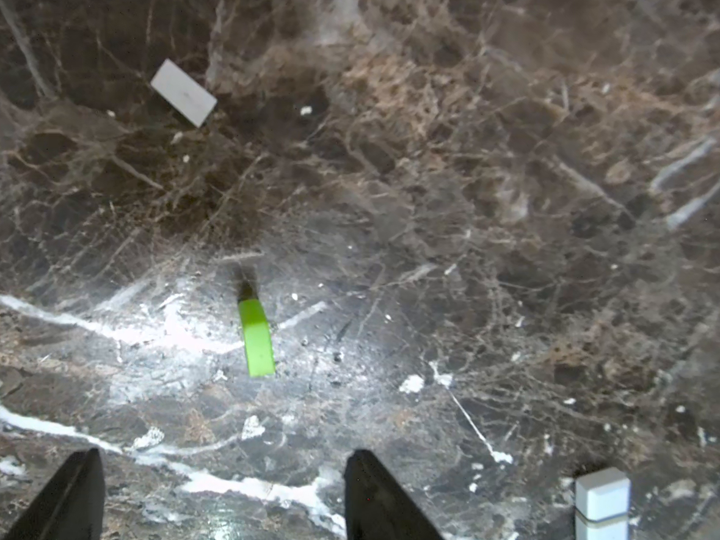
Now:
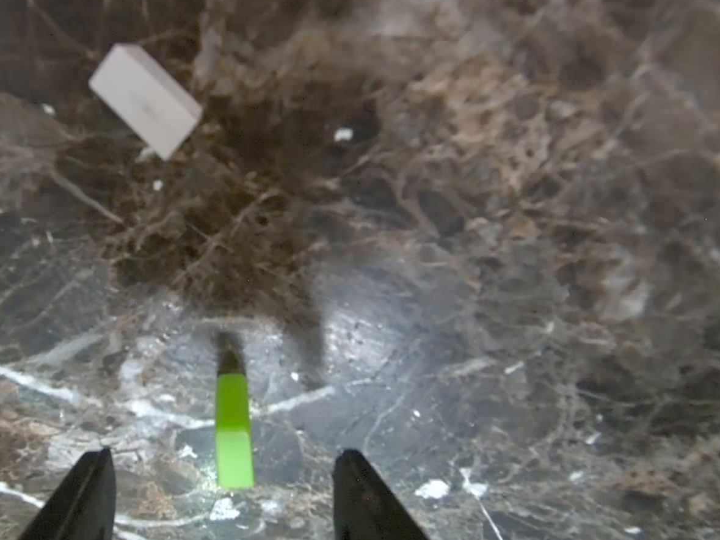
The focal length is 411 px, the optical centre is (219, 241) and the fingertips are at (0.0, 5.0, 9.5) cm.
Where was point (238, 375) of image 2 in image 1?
[253, 301]
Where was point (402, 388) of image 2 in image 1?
[373, 297]
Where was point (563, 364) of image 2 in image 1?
[484, 262]
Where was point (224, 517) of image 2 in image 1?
[253, 434]
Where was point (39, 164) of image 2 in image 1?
[104, 152]
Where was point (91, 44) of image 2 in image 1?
[139, 68]
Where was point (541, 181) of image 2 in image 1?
[438, 128]
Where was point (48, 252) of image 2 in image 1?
[110, 217]
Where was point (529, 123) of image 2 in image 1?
[422, 90]
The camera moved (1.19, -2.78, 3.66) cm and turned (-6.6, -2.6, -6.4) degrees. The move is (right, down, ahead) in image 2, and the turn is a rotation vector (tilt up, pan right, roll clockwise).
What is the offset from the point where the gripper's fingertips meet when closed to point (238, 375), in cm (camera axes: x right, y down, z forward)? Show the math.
Match in image 1: (253, 301)
Lens distortion: small
Corrected for the turn = (253, 301) rotated by (6.6, 2.6, 6.4) degrees = (267, 258)
Parallax in y = 258 - 375 = -117 px
Pixels from centre = 258 - 241 = 17 px
Depth = (focal length * move down - pixels from centre * move ahead) / parallax = (411 * (-2.78) - 17 * 3.66) / (-117) = (-1142.58 - 62.22) / (-117) = -1204.8 / (-117) = 10.3 cm
Right of the camera ~ 0.5 cm
Down from the camera ~ 3.2 cm
Offset = (right, down, depth) - fingertips = (0.5, 3.2, 10.3) - (0.0, 5.0, 9.5) = (0.5, -1.8, 0.8) cm
Would the fingertips close on that exact spot? no
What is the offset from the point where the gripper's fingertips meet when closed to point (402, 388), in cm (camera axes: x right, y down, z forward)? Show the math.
Match in image 1: (373, 297)
Lens distortion: small
Corrected for the turn = (373, 297) rotated by (6.6, 2.6, 6.4) degrees = (388, 268)
Parallax in y = 268 - 388 = -120 px
Pixels from centre = 268 - 241 = 27 px
Depth = (focal length * move down - pixels from centre * move ahead) / parallax = (411 * (-2.78) - 27 * 3.66) / (-120) = (-1142.58 - 98.82) / (-120) = -1241.4 / (-120) = 10.3 cm
Right of the camera ~ 4.6 cm
Down from the camera ~ 3.5 cm
Offset = (right, down, depth) - fingertips = (4.6, 3.5, 10.3) - (0.0, 5.0, 9.5) = (4.6, -1.5, 0.8) cm
Would the fingertips close on that exact spot? maybe
